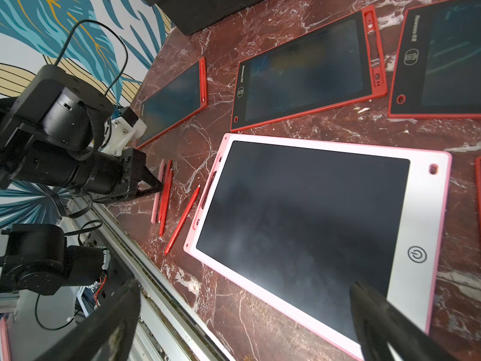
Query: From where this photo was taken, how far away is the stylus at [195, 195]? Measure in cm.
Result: 35.2 cm.
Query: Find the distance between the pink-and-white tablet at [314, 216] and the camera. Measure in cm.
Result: The pink-and-white tablet at [314, 216] sits about 24.1 cm away.
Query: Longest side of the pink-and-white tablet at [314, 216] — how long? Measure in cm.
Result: 29.0 cm end to end.
